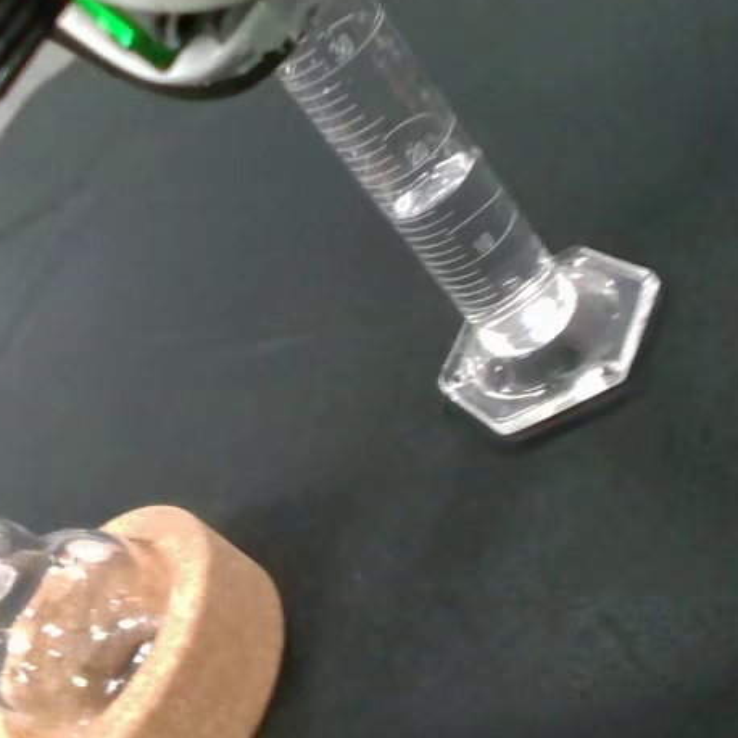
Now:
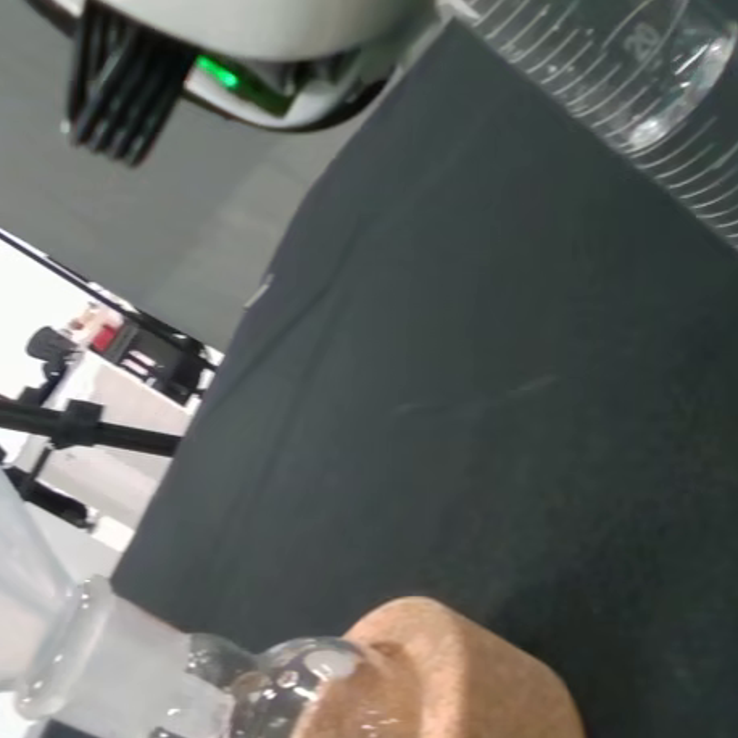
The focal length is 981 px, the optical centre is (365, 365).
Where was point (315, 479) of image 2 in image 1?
[43, 387]
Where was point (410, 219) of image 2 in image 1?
[161, 155]
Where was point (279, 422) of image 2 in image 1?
[1, 323]
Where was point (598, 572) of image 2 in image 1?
[306, 502]
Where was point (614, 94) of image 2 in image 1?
[387, 172]
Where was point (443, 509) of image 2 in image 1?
[178, 435]
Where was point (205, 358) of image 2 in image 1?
out of view
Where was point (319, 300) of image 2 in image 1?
[54, 208]
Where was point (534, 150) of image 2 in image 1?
[291, 131]
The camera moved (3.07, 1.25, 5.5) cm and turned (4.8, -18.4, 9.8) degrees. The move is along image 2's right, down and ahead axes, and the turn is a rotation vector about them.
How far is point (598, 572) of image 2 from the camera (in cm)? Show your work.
Same point in image 1: (306, 502)
Lens distortion: small
Without the rotation = (306, 502) rotated by (-4.8, 18.4, -9.8) degrees = (661, 575)
Shift in x = 661 - 598 = 63 px
Pixels from centre = 661 - 365 = 296 px
Depth = (focal length · move right - pixels from centre · move ahead) / shift = (981 · 3.07 - 296 · 5.5) / 63 = (3011.67 - 1628) / 63 = 1383.67 / 63 = 22.0 cm
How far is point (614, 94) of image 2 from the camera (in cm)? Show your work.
Same point in image 1: (387, 172)
Lens distortion: small
Without the rotation = (387, 172) rotated by (-4.8, 18.4, -9.8) degrees = (683, 219)
Shift in y = 219 - 94 = 125 px
Pixels from centre = 219 - 365 = -146 px
Depth = (focal length · move down - pixels from centre · move ahead) / shift = (981 · 1.25 - (-146) · 5.5) / 125 = (1226.25 - (-803)) / 125 = 2029.25 / 125 = 16.2 cm
